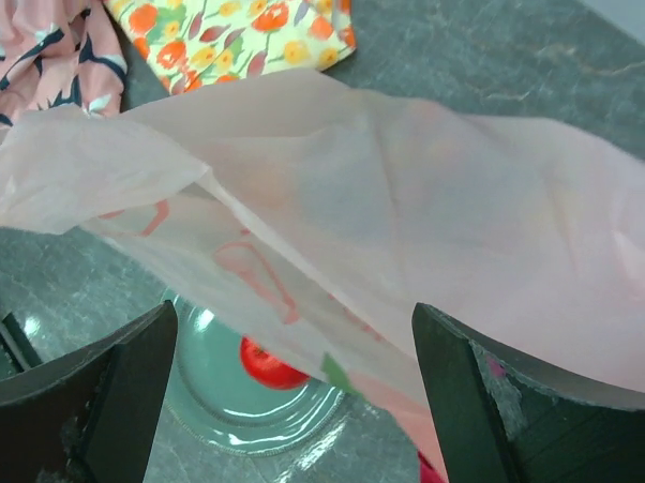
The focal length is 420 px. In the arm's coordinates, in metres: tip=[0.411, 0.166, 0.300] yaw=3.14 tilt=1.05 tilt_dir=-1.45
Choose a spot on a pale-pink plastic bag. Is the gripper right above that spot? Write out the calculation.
Pale-pink plastic bag: at (417, 213)
Going straight down, the gripper lands at: (356, 324)
Gap right in the image ≈ 0.062 m
Gap up in the image ≈ 0.101 m
Image right, in the arm's axes = (cos(yaw), sin(yaw)) = (cos(3.14), sin(3.14)) = (-1.000, 0.002)
Image up, in the arm's axes = (-sin(yaw), cos(yaw)) = (-0.002, -1.000)
Move = gap right × image right + gap up × image up = 0.062 × (-1.000, 0.002) + 0.101 × (-0.002, -1.000) = (-0.062, -0.101) m
Goal = tip + move = (0.411, 0.166) + (-0.062, -0.101) = (0.349, 0.065) m
Length of the move = √((-0.062)² + (-0.101)²) = 0.119 m
Lined up (within 0.02 m)? 0.119 ≥ 0.02, so no
